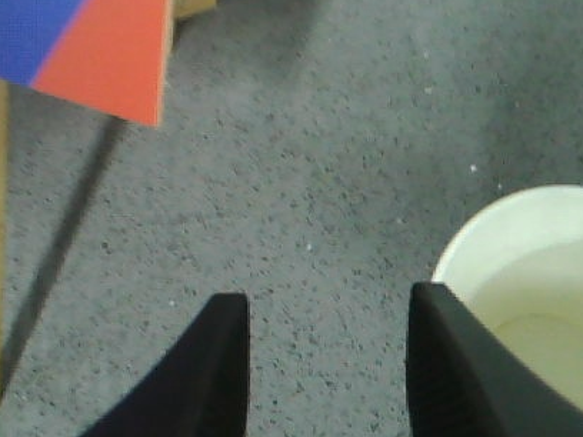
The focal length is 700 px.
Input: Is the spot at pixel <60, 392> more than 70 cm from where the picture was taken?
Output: no
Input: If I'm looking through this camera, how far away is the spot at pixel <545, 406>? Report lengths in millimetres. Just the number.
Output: 81
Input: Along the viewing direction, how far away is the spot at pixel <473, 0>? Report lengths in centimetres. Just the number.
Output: 42
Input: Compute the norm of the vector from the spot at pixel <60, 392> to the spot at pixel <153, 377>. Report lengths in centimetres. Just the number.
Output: 33
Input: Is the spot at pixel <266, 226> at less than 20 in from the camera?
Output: yes
